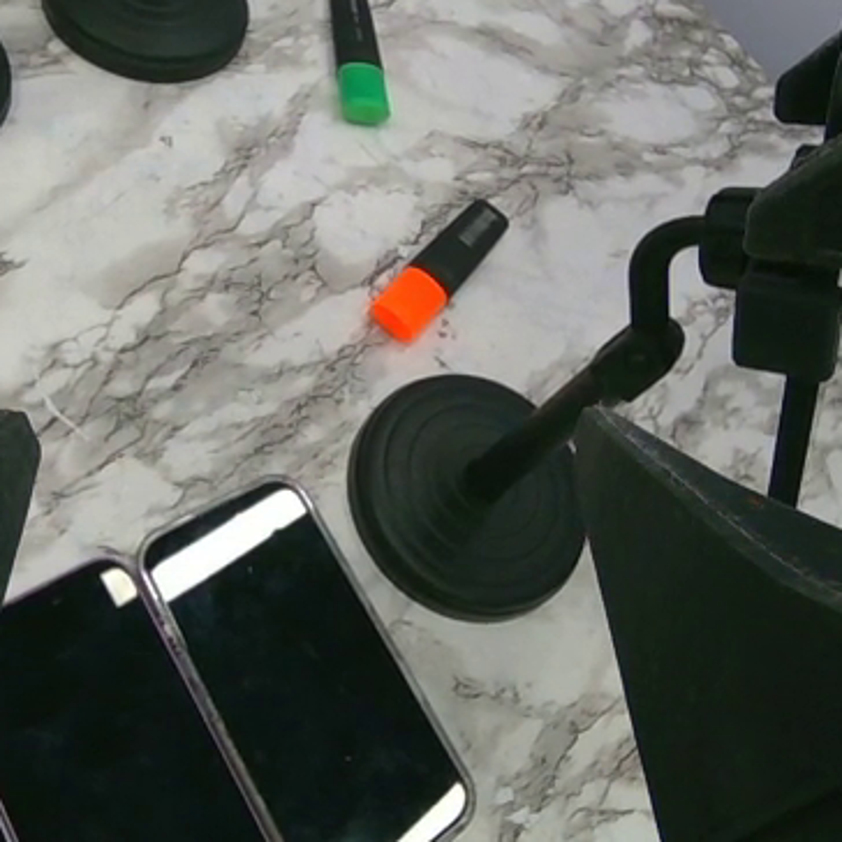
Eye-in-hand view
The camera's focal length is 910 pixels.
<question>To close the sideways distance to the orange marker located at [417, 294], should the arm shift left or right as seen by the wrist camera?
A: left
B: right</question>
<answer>B</answer>
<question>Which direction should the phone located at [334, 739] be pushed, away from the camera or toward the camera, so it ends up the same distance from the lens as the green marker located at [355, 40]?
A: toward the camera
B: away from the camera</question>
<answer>B</answer>
